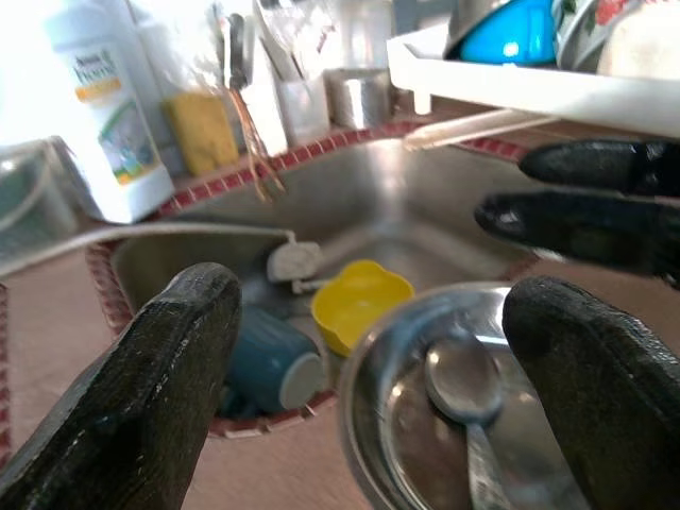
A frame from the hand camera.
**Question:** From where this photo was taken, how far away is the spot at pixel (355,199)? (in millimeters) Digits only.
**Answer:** 619

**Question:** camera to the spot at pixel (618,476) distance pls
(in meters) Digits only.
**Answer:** 0.067

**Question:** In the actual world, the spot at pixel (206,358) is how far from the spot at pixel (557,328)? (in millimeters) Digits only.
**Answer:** 67

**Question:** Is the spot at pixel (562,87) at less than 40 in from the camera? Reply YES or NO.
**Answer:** YES

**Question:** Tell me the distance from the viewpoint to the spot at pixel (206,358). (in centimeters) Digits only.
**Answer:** 7.9

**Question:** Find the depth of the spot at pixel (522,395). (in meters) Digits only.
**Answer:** 0.214

